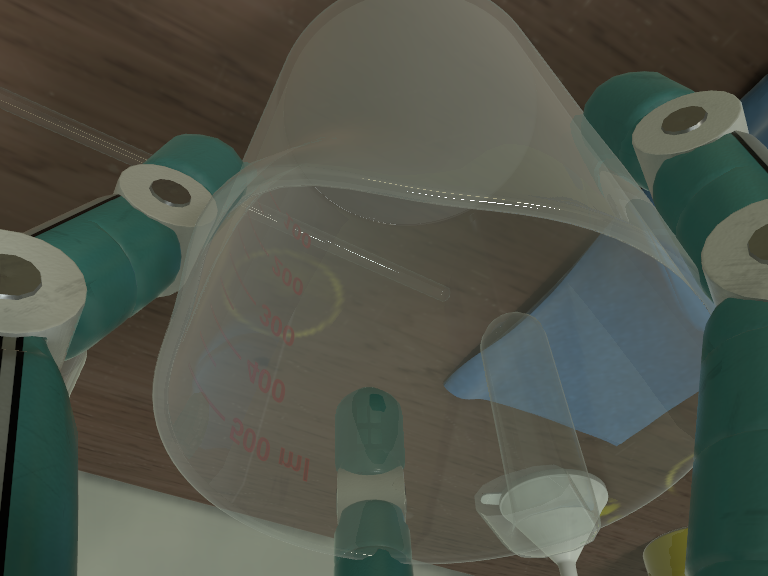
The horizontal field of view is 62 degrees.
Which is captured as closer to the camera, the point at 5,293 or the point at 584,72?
the point at 5,293

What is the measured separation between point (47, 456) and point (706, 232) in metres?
0.081

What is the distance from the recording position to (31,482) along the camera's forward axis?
5.8 centimetres

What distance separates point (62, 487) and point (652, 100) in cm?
10.2

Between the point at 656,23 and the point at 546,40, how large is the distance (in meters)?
0.036

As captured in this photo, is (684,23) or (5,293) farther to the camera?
(684,23)

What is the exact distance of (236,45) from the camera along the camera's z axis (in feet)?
0.702

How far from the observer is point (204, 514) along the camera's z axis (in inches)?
16.40

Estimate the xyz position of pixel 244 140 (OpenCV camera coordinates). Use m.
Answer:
(-0.052, -0.055, 0.238)

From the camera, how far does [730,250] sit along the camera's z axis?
2.99 inches

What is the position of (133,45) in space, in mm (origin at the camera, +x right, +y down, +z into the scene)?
(-84, -82, 214)

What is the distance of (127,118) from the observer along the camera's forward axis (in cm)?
23.2

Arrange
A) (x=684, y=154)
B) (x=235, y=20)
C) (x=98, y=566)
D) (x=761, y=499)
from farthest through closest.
(x=98, y=566), (x=235, y=20), (x=684, y=154), (x=761, y=499)

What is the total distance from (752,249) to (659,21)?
16.6 cm

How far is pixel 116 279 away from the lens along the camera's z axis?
0.283 feet

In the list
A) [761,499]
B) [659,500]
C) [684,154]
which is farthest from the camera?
[659,500]

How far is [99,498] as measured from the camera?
1.276 ft

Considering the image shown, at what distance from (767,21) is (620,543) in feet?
1.210

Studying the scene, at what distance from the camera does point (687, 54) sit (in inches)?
8.53

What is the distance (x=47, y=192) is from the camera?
9.97 inches

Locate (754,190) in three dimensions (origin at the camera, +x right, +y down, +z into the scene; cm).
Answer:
(4.7, -1.2, 8.1)

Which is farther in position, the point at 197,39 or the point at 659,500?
the point at 659,500

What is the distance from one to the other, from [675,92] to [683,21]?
12.7 centimetres
